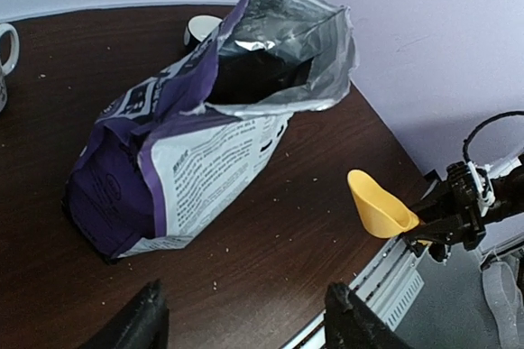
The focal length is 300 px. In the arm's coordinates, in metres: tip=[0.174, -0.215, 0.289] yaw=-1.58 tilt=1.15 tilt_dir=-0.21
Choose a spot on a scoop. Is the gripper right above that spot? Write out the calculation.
Scoop: at (384, 215)
Spot straight below the gripper: (143, 326)
Offset right in the picture ≈ 0.197 m
Offset up in the picture ≈ 0.103 m
Picture right, in the arm's axes = (cos(yaw), sin(yaw)) = (cos(-1.58), sin(-1.58)) = (-0.009, -1.000)
Picture up, in the arm's axes = (-sin(yaw), cos(yaw)) = (1.000, -0.009)
Move = offset right × picture right + offset up × picture up = 0.197 × (-0.009, -1.000) + 0.103 × (1.000, -0.009) = (0.101, -0.198) m
New position = tip + move = (0.174, -0.215) + (0.101, -0.198) = (0.275, -0.413) m
Length of the move = √(0.101² + (-0.198)²) = 0.222 m
Lined up (within 0.02 m)? 0.222 ≥ 0.02, so no
